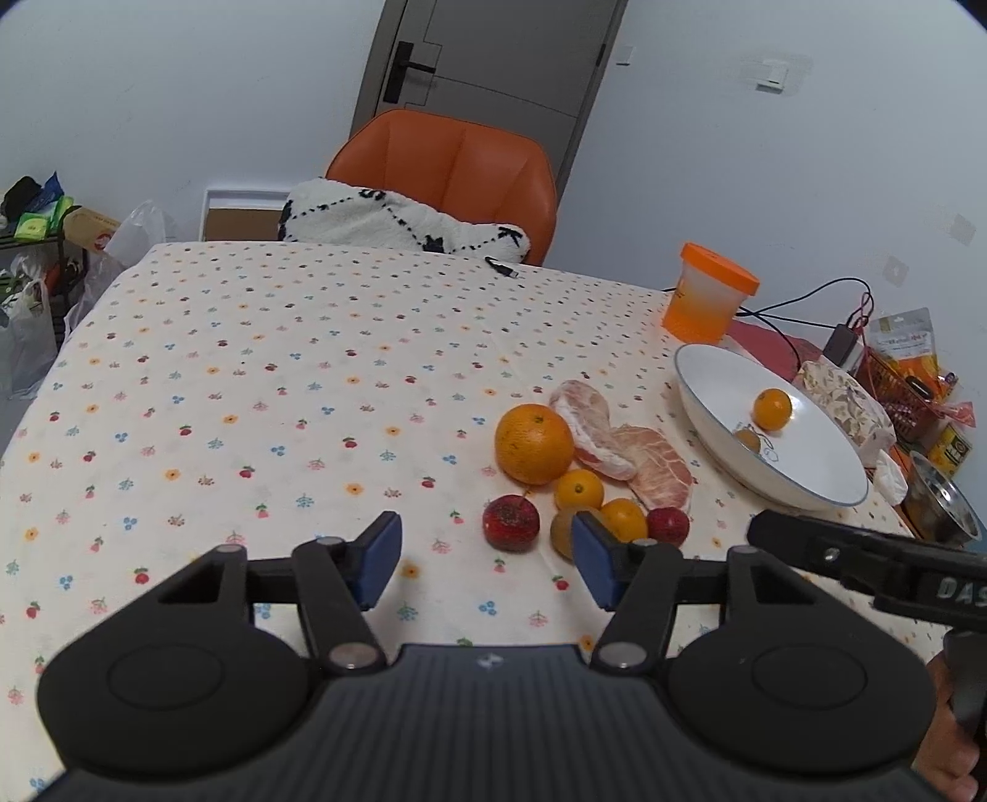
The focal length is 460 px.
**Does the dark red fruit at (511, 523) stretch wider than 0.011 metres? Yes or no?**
yes

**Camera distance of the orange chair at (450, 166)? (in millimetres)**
About 884 millimetres from the camera.

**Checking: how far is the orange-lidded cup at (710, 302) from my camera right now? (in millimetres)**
Somewhere near 476 millimetres.

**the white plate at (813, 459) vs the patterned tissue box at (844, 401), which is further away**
The patterned tissue box is the farther one.

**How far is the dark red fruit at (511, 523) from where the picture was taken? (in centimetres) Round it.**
The depth is 20 centimetres.

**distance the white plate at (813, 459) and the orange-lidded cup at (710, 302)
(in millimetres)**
About 219 millimetres apart.

